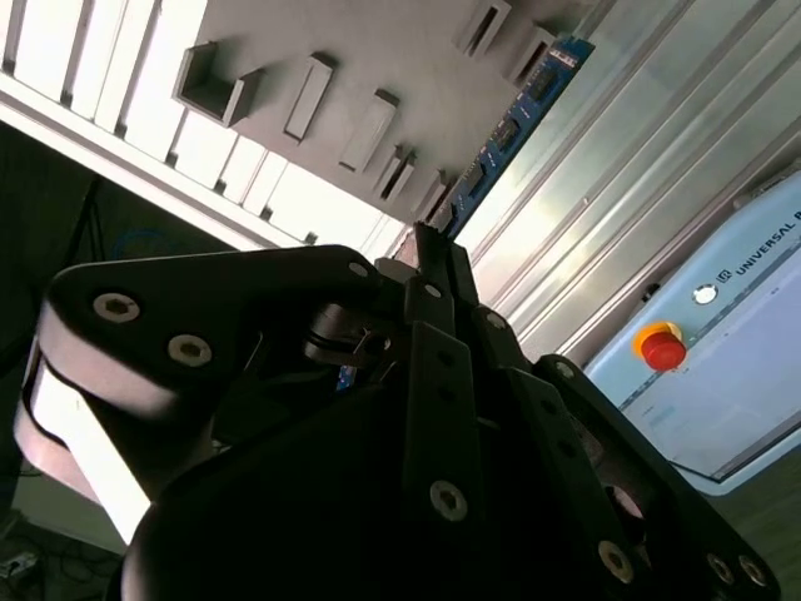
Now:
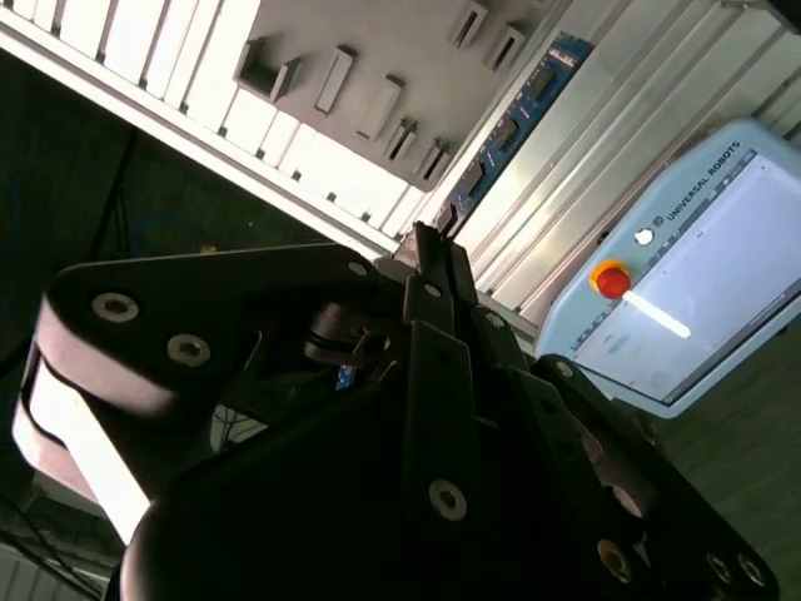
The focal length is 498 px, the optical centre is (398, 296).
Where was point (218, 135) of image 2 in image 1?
[165, 165]
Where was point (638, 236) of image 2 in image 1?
[698, 293]
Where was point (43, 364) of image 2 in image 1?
on the gripper
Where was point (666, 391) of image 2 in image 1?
[716, 466]
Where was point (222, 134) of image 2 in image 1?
[170, 163]
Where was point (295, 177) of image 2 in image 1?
[265, 215]
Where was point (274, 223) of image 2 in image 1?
hidden
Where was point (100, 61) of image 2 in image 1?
[9, 72]
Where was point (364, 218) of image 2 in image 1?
hidden
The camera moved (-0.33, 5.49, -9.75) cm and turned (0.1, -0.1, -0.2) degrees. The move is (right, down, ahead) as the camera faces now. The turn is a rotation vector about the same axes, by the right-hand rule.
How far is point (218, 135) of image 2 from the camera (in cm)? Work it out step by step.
Match in image 1: (165, 165)
Lens distortion: small
With the camera's turn undone = (165, 165) rotated by (-0.1, 0.1, 0.2) degrees = (167, 165)
Shift in x = 167 - 218 = -51 px
Pixels from centre = 167 - 398 = -231 px
Depth = (focal length * move right - pixels from centre * move ahead) / shift = (498 * (-0.33) - (-231) * (-9.75)) / (-51) = (-164.34 - 2252.25) / (-51) = -2416.59 / (-51) = 47.4 cm
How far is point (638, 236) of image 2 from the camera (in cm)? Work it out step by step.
Match in image 1: (698, 293)
Lens distortion: small
With the camera's turn undone = (698, 293) rotated by (-0.1, 0.1, 0.2) degrees = (699, 295)
Shift in x = 699 - 638 = 61 px
Pixels from centre = 699 - 398 = 301 px
Depth = (focal length * move right - pixels from centre * move ahead) / shift = (498 * (-0.33) - 301 * (-9.75)) / 61 = (-164.34 - (-2934.75)) / 61 = 2770.41 / 61 = 45.4 cm
